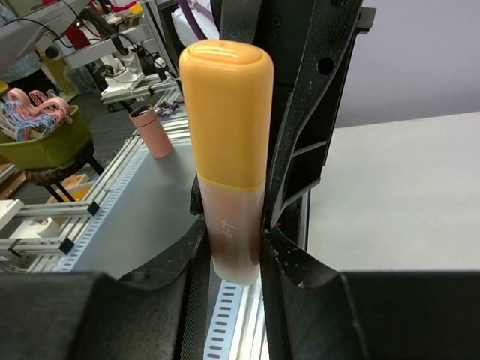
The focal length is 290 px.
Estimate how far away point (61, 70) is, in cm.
407.8
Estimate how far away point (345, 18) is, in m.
0.132
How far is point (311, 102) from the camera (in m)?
0.128
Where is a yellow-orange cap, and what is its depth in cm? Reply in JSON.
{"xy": [227, 75], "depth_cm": 6.8}
